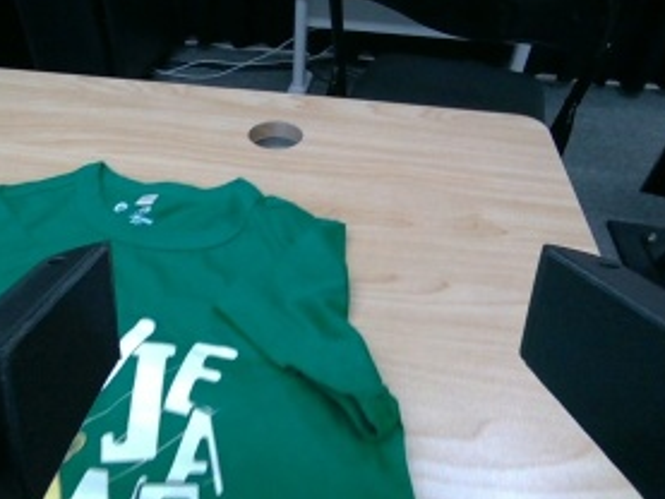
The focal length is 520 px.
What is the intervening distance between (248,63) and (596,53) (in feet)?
5.426

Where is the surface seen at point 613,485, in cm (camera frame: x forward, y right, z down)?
(26.2, 13.1, 11.1)

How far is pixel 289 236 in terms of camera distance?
36.4 centimetres

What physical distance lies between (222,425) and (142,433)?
39mm

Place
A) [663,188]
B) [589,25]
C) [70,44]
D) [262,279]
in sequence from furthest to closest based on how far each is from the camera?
[70,44], [663,188], [589,25], [262,279]

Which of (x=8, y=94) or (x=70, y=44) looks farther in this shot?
(x=70, y=44)

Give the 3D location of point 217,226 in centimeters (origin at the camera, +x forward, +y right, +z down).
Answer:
(36.8, -8.3, -1.6)

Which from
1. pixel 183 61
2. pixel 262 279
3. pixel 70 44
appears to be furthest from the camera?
pixel 183 61

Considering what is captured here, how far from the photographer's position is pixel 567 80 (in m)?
2.193

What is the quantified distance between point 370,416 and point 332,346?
0.049 m

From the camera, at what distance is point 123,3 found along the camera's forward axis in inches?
64.35

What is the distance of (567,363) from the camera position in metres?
0.093

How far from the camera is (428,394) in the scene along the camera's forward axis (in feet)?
0.943

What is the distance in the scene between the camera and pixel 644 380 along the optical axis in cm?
7.7

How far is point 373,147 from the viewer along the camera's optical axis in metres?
0.471

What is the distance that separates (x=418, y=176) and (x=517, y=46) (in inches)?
63.47

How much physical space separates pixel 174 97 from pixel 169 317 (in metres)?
0.298

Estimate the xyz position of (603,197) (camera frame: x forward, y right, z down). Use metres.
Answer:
(1.621, 0.781, -0.150)

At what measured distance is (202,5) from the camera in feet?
7.108

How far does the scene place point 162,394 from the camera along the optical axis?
26.4 cm

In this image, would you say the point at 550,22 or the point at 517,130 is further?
the point at 550,22

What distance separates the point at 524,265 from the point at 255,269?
183mm
